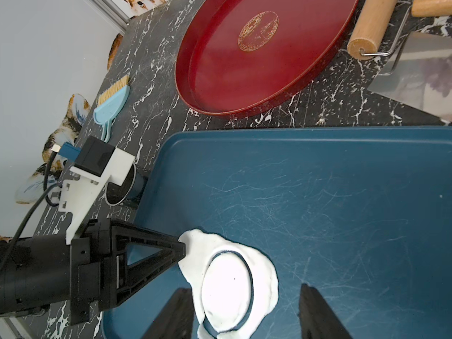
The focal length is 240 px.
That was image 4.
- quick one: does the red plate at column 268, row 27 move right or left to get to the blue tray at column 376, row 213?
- Right
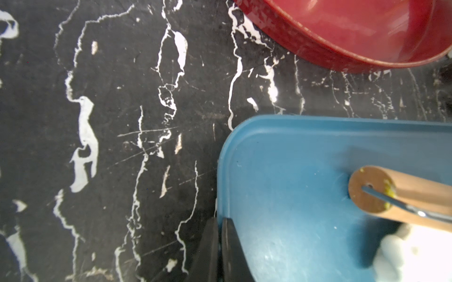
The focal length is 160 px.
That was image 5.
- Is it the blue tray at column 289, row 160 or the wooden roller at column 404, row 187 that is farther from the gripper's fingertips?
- The wooden roller
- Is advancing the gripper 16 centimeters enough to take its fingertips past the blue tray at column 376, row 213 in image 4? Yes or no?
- Yes
